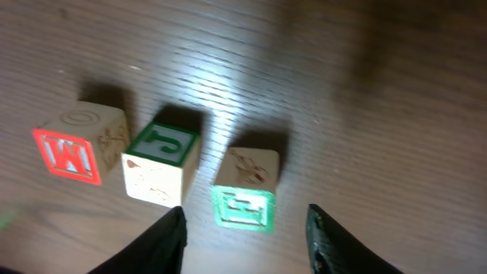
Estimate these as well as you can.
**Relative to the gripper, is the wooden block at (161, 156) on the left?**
Yes.

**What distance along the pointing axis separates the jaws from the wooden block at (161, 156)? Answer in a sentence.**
For the fingertips to be even with the wooden block at (161, 156), the arm must advance 3.0 cm.

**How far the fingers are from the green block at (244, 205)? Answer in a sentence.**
From the fingertips, the distance to the green block at (244, 205) comes to 2.3 cm.

